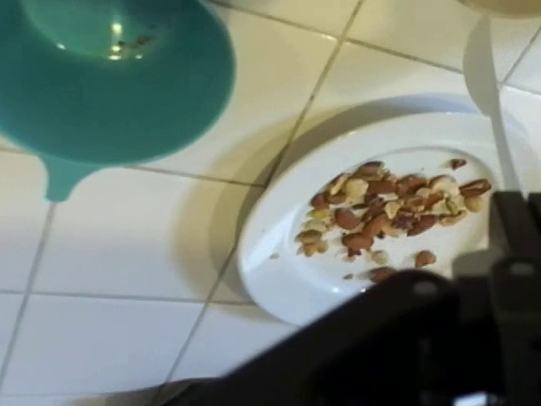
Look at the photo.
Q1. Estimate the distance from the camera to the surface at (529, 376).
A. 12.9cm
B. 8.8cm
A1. B. 8.8cm

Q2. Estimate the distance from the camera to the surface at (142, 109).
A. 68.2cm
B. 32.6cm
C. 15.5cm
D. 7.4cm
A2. B. 32.6cm

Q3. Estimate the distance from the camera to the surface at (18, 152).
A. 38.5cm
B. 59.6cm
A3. A. 38.5cm

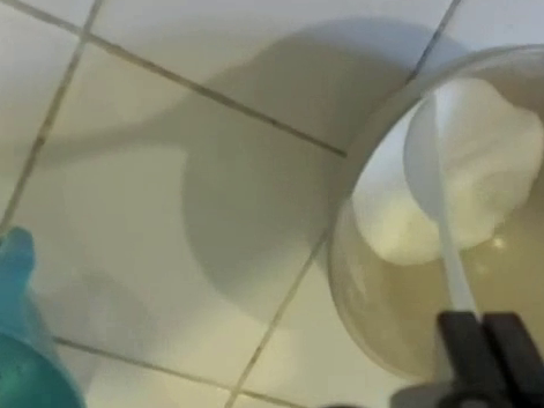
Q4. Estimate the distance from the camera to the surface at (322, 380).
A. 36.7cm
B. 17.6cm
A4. A. 36.7cm

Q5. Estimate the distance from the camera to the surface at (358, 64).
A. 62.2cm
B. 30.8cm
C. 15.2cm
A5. B. 30.8cm

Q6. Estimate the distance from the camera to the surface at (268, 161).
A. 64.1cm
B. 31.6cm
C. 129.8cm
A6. B. 31.6cm

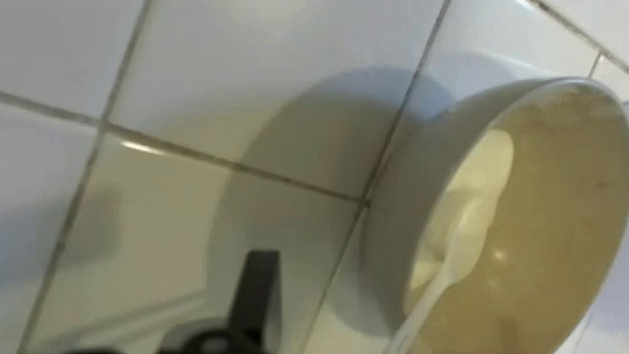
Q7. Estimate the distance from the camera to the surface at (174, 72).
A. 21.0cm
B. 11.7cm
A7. A. 21.0cm

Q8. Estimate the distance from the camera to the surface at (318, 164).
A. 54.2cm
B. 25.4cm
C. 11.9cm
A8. B. 25.4cm

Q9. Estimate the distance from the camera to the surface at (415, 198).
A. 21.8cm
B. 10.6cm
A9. A. 21.8cm

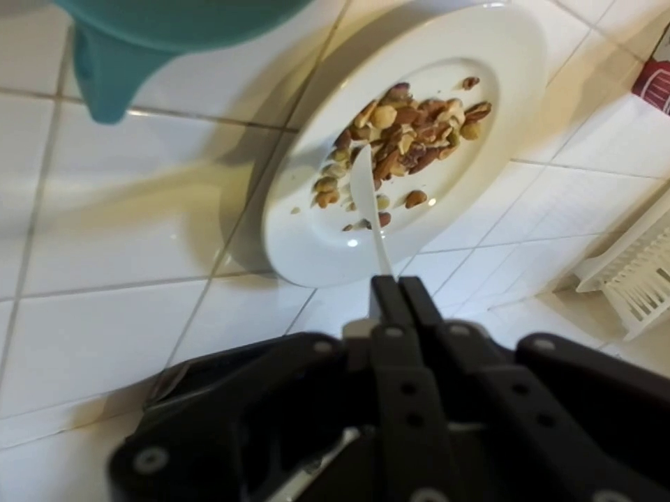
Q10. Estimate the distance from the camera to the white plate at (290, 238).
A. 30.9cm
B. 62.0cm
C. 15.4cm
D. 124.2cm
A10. A. 30.9cm

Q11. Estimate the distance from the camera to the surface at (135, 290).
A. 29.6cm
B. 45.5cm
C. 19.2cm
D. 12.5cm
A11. A. 29.6cm

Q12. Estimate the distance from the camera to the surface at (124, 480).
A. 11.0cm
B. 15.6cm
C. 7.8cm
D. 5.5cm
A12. C. 7.8cm

